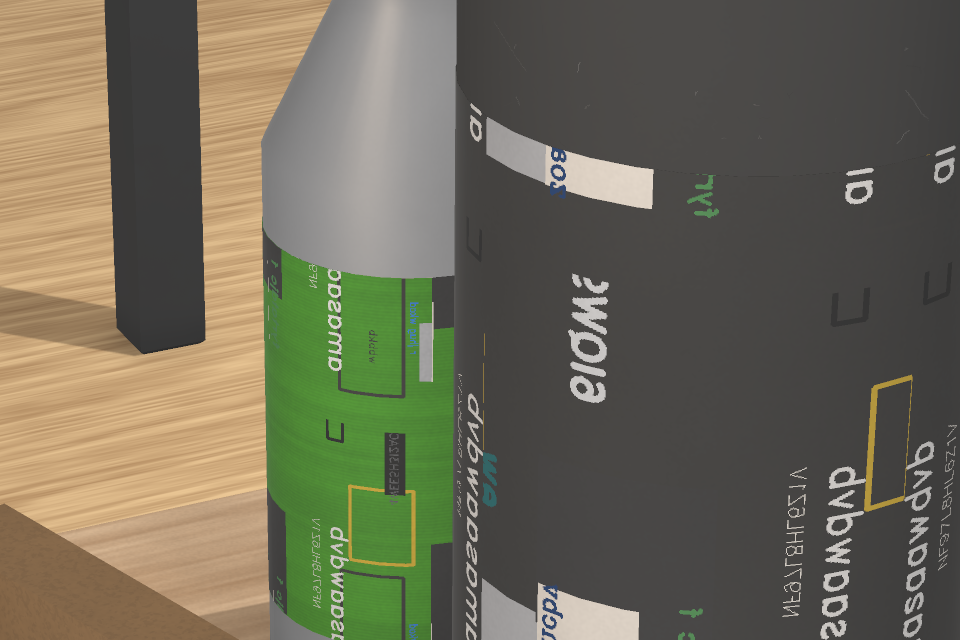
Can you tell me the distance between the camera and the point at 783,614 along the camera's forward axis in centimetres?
54.5

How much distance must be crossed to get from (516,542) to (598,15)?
0.307ft

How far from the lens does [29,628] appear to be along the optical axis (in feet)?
1.547

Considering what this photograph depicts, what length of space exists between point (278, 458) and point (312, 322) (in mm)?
35

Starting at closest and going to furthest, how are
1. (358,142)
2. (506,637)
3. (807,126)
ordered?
(807,126) → (506,637) → (358,142)

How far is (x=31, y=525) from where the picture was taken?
486 mm

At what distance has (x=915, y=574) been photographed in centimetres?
55.4

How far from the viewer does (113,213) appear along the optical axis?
2893mm

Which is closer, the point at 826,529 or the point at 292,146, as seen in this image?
the point at 826,529

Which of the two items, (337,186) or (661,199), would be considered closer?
(661,199)

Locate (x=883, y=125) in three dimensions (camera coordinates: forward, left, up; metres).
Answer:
(0.515, -0.060, 0.029)

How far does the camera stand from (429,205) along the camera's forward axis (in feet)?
2.059

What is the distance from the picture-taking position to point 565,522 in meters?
0.547

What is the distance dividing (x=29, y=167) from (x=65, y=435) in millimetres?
575

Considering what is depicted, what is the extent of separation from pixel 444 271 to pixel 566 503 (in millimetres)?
98

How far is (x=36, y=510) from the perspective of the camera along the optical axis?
2644mm

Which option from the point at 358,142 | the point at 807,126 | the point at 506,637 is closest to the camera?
the point at 807,126

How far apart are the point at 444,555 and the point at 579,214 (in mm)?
148

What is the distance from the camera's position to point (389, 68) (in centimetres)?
62.8

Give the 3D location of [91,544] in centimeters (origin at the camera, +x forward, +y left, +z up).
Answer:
(73.5, 8.2, -4.7)

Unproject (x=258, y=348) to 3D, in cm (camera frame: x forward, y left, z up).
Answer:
(291.3, 18.6, -2.4)

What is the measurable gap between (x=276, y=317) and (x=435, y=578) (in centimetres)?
5.8
